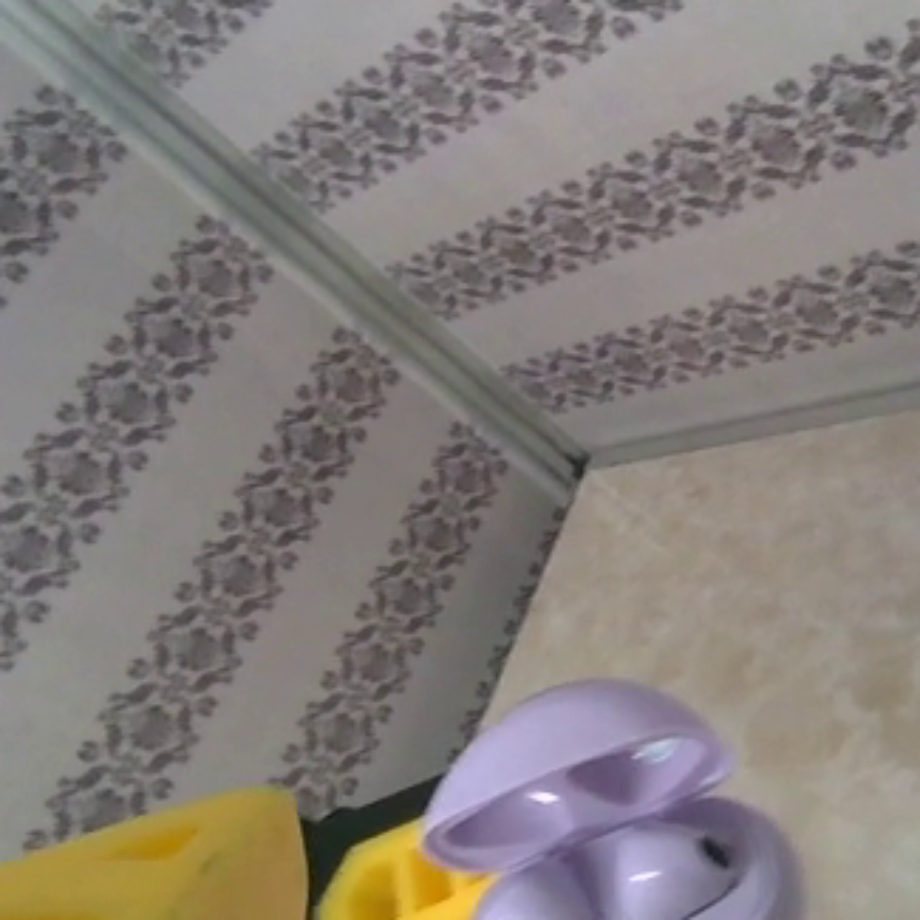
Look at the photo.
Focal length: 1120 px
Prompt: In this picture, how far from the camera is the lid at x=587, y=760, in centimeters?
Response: Approximately 15.3 cm.

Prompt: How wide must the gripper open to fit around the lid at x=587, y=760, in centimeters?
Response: Approximately 2.1 cm.

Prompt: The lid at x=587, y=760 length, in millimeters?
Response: Approximately 41 mm.

